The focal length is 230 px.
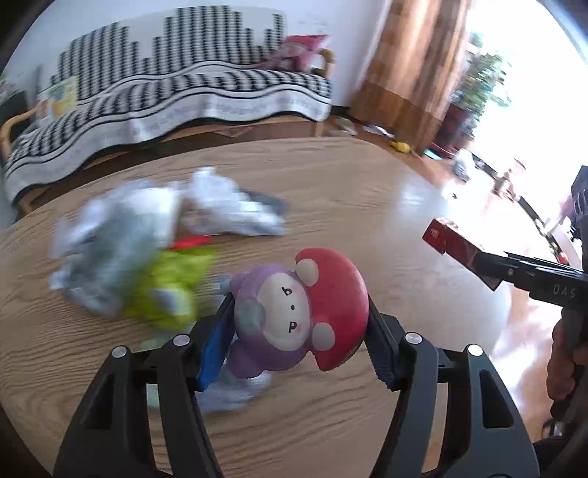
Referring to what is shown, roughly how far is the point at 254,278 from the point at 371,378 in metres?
0.159

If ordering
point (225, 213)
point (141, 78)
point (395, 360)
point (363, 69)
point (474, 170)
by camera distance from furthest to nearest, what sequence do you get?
point (474, 170) > point (363, 69) > point (141, 78) > point (225, 213) > point (395, 360)

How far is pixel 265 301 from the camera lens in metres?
0.091

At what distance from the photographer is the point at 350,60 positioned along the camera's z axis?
1.552 metres

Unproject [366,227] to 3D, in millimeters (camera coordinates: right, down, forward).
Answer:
(98, -15, 302)

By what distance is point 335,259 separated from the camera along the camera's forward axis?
10.1cm

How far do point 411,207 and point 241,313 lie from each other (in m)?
0.358

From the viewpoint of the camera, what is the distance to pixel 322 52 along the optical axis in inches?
33.88

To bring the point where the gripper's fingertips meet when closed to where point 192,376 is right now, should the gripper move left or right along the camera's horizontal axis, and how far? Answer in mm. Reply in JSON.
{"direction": "left", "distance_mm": 32}

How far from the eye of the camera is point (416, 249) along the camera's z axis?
28.8 centimetres

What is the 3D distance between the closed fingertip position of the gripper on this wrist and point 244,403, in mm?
107

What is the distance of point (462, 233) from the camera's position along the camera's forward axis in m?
0.159

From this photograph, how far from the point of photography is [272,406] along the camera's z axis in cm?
14.6

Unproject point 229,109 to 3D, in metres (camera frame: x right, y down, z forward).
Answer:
(-0.257, -0.505, 0.760)

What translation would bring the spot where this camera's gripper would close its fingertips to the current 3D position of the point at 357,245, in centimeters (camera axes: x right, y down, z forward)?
(7.8, -2.6, 14.5)

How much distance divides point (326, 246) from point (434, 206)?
268mm

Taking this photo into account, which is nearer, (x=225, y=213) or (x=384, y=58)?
(x=225, y=213)

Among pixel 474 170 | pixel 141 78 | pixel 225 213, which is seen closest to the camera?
pixel 225 213

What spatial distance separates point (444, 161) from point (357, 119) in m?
0.979

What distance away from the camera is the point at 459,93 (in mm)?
1449

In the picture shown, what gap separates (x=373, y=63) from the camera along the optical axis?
1529 mm

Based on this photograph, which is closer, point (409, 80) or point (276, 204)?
point (276, 204)

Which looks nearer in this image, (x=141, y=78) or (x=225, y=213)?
(x=225, y=213)

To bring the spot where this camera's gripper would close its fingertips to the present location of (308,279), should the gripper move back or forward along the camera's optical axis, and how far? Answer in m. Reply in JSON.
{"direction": "back", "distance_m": 0.030}

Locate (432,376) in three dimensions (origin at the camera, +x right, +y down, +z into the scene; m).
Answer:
(0.042, 0.043, 0.050)

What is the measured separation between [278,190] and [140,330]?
0.831 feet

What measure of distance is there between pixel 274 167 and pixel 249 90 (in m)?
0.629
